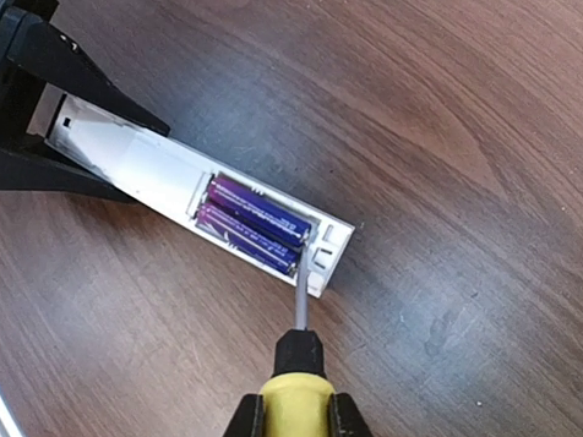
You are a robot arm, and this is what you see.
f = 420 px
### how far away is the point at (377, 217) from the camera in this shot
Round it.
Roughly 18 centimetres.

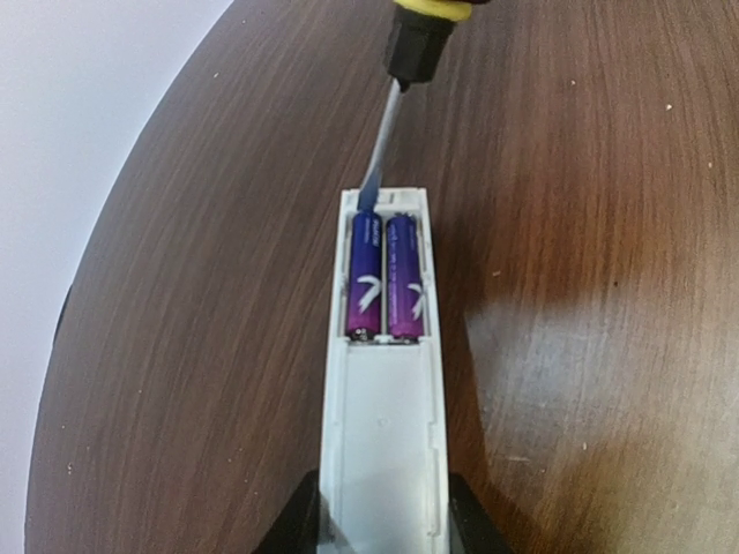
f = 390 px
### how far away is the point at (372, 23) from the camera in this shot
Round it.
Roughly 23 centimetres.

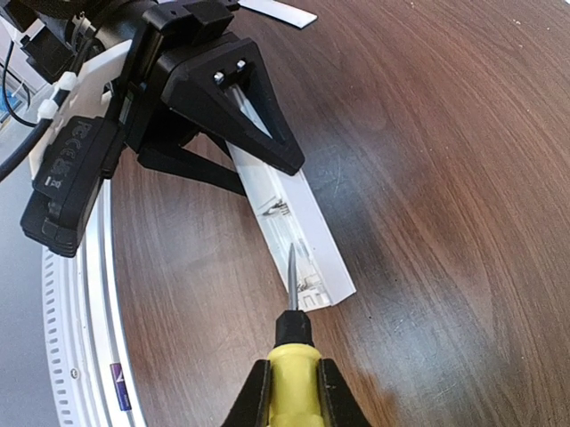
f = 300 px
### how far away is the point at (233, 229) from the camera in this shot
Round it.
Roughly 23 centimetres.

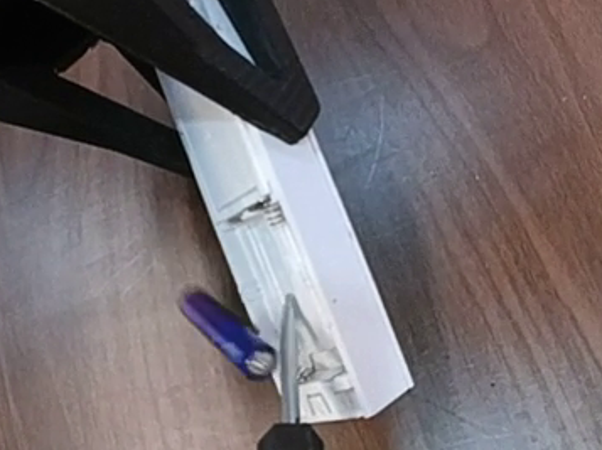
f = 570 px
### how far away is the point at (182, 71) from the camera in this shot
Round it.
Roughly 12 centimetres.

